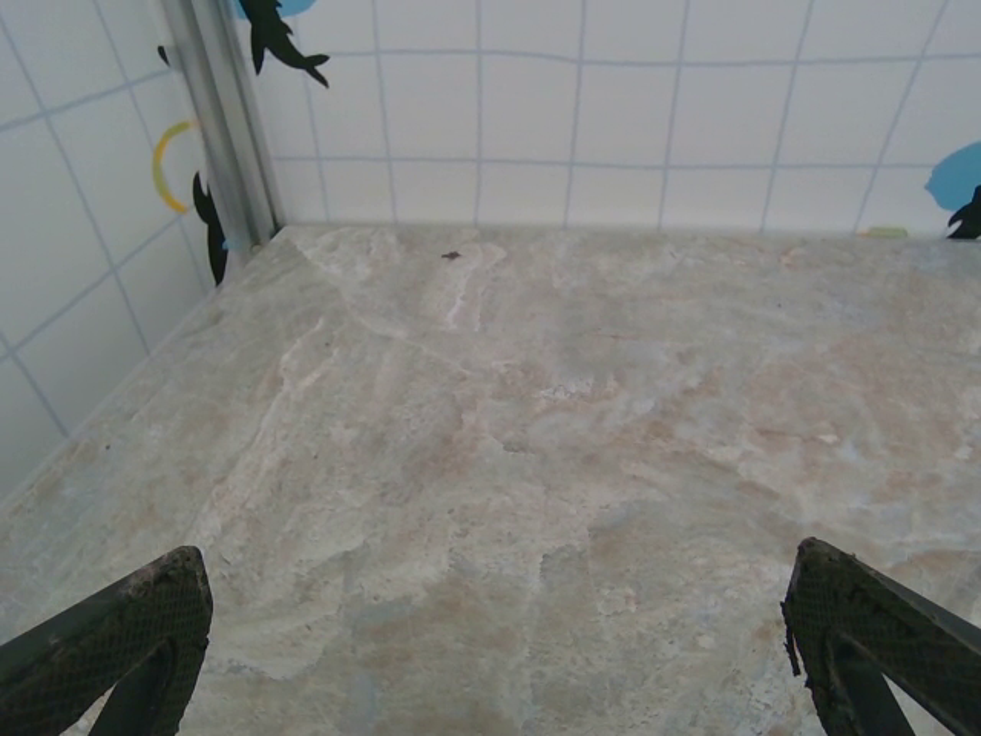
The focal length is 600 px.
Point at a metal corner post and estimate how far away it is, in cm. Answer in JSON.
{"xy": [206, 49], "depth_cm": 42.8}
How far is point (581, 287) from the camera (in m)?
0.384
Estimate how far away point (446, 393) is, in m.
0.307
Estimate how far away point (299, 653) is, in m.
0.201
